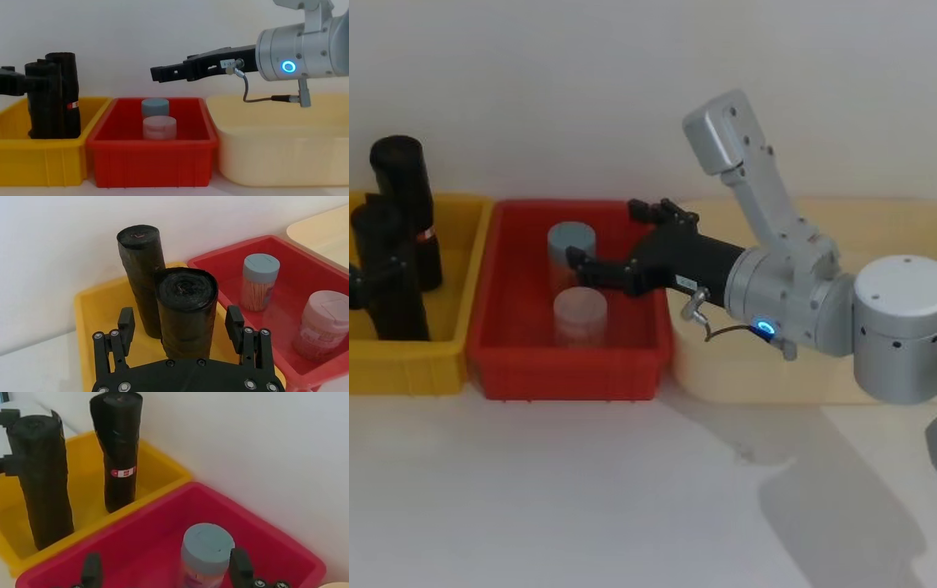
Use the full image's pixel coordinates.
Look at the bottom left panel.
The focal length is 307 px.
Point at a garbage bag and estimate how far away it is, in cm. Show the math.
Pixel: (44, 484)
Endpoints: (20, 486), (67, 475)
Span in pixels = sqrt((67 - 20)^2 + (486 - 475)^2) = 48 px
Actual span ≈ 4.6 cm
Distance from the camera = focal length * actual span / span in pixels = 307 * 4.6 / 48 = 29.4 cm
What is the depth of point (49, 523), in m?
0.327
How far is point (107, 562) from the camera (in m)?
0.326
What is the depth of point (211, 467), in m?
0.382
